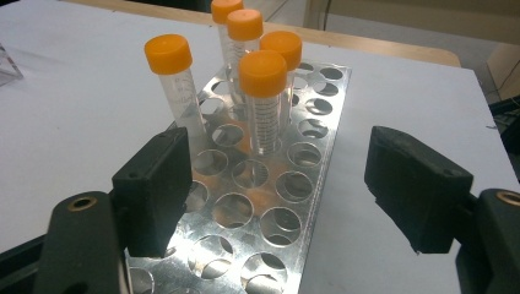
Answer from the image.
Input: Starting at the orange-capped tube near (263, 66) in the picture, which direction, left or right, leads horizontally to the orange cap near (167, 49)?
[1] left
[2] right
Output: 1
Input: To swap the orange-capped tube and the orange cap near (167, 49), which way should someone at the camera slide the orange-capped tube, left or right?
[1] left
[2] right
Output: 1
